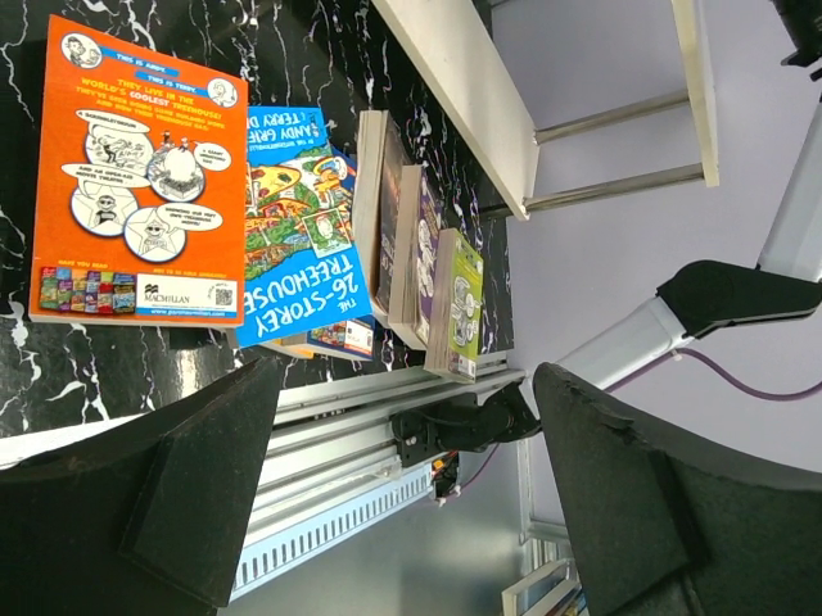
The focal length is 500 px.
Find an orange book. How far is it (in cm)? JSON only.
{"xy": [141, 218], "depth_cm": 34.1}
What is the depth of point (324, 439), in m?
0.53
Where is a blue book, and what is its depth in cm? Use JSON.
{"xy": [303, 270], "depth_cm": 43.2}
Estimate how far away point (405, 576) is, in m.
0.62
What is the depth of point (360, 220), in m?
0.51
